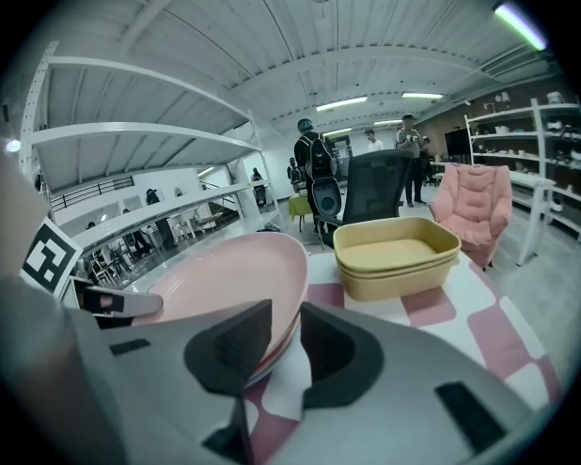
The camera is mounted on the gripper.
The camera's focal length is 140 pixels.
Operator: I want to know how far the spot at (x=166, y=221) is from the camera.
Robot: Around 286.7 cm.
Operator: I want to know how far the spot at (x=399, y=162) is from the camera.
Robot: Around 59.6 cm.
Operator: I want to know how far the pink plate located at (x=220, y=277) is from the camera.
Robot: Around 20.0 cm.
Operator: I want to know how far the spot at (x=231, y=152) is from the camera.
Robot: Around 135.2 cm.
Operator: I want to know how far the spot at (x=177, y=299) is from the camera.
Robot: Around 15.9 cm.
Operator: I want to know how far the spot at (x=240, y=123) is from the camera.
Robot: Around 146.6 cm.
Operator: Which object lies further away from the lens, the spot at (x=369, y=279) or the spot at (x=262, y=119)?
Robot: The spot at (x=262, y=119).
